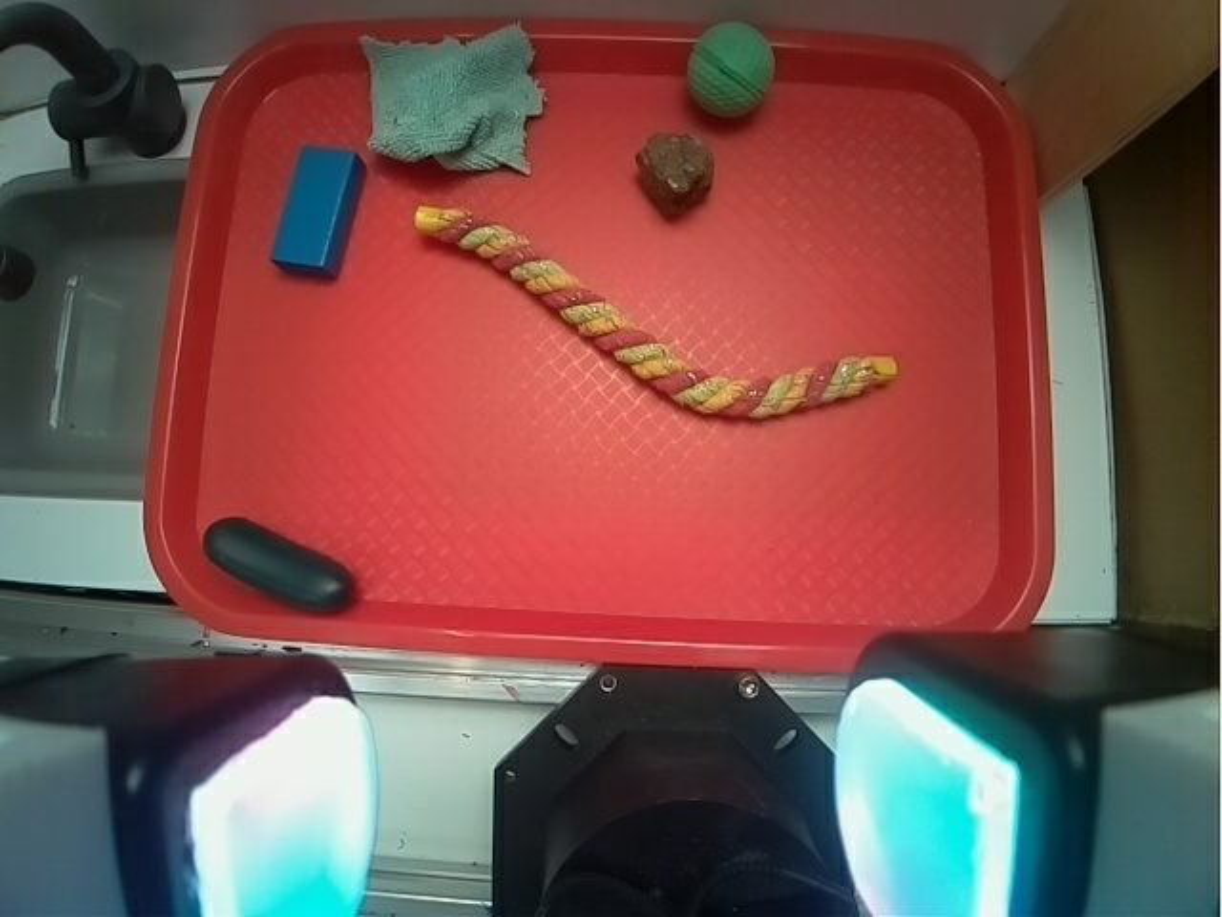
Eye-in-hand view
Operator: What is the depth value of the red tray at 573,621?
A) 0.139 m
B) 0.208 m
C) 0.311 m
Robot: C
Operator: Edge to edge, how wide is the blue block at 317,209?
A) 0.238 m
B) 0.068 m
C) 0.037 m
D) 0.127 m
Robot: C
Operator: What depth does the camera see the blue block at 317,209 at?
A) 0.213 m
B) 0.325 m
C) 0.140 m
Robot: B
